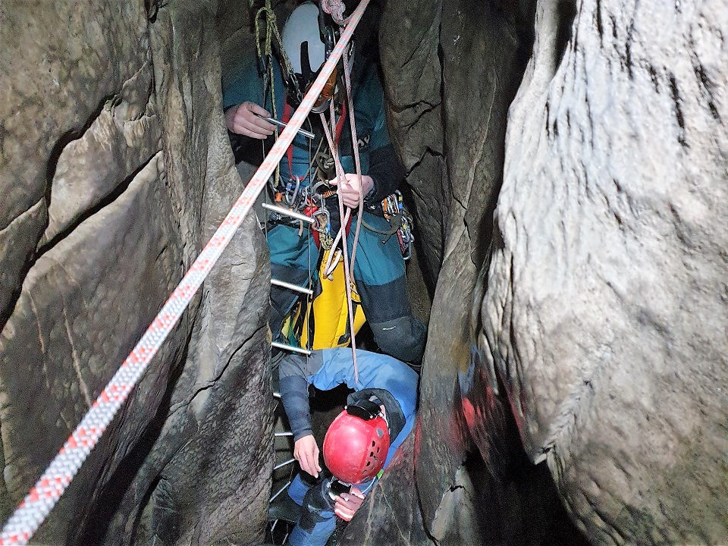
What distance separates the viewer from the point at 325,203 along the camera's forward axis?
2879 mm

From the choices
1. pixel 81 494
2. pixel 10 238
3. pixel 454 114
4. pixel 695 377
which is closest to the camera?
pixel 695 377

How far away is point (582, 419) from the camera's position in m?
0.90

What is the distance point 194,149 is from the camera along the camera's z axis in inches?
74.0

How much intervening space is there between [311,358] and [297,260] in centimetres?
58

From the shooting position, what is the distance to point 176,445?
6.77 feet

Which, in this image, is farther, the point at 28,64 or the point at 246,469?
the point at 246,469

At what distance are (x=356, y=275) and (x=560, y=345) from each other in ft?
7.20

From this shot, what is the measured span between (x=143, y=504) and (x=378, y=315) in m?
1.59

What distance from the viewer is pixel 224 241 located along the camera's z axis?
1.24 m

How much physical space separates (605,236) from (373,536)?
6.50 feet

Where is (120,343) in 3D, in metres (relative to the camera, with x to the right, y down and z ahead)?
(-0.65, 0.19, 1.32)

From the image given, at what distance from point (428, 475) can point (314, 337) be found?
3.95 ft

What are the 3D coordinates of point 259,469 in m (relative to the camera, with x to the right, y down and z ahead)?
(-0.57, 1.08, 2.72)

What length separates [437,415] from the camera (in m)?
2.02

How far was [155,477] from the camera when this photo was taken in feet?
6.86

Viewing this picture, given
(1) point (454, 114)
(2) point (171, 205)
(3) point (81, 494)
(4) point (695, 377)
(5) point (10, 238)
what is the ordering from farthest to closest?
(1) point (454, 114)
(2) point (171, 205)
(3) point (81, 494)
(5) point (10, 238)
(4) point (695, 377)

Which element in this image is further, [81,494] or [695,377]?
[81,494]

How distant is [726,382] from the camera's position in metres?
0.71

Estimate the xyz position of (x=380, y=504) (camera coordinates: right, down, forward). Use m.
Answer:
(0.08, 1.12, 2.38)

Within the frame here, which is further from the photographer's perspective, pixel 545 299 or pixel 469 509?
pixel 469 509

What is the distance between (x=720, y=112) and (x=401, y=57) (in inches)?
80.8

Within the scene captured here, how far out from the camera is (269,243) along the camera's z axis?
2838 millimetres
